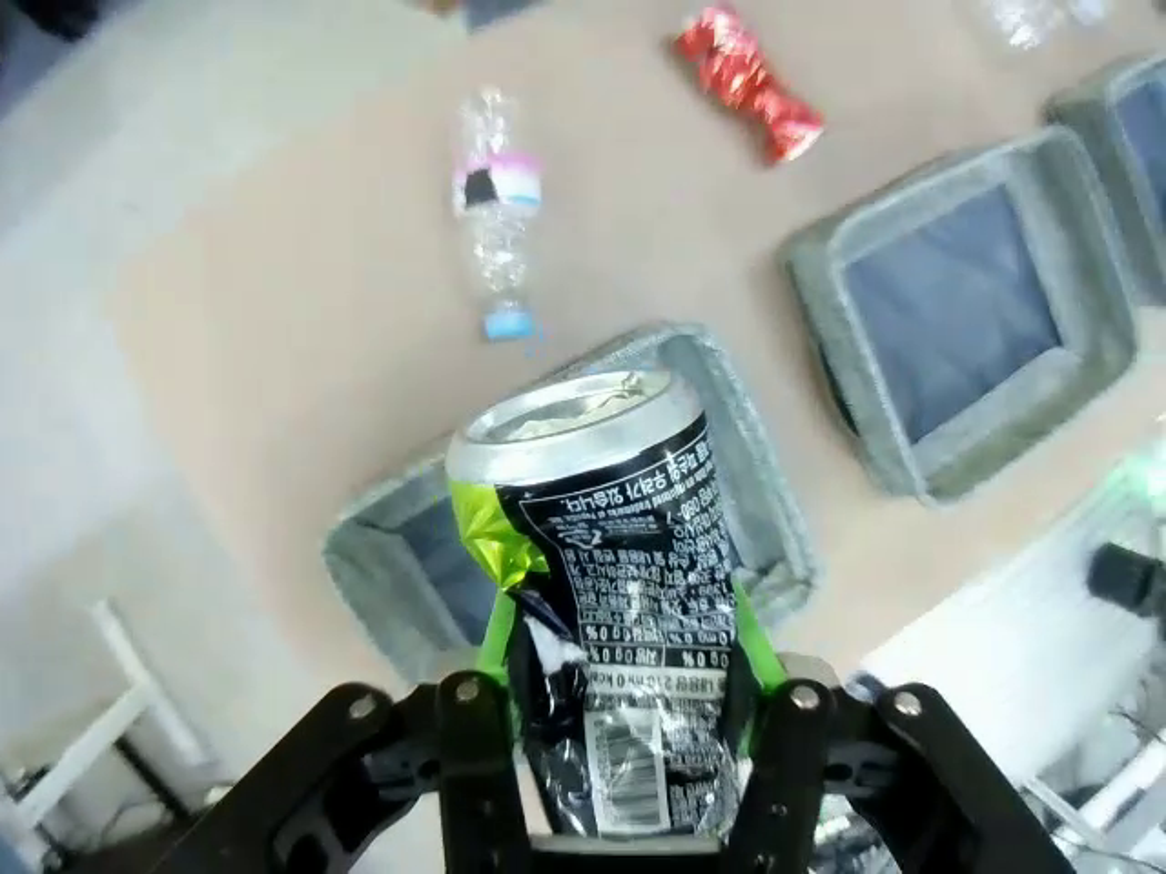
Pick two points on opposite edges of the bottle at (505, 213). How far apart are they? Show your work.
Actual size ≈ 5.3 cm
Opposite edges: (456, 213), (536, 213)
Size in the image = 536 - 456 = 80 px
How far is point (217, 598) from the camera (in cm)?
130.7
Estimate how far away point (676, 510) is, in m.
0.116
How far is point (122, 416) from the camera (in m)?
1.226
